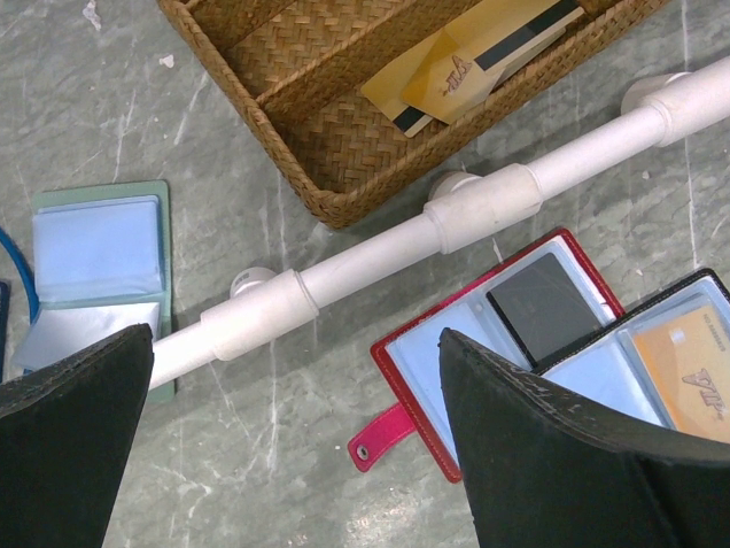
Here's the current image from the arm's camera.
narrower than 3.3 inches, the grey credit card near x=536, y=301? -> Yes
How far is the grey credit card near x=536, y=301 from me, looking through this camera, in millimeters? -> Approximately 327 millimeters.
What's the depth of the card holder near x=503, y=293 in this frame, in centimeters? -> Roughly 33 centimeters.
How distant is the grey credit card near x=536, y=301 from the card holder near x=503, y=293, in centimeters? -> The distance is about 2 centimeters.
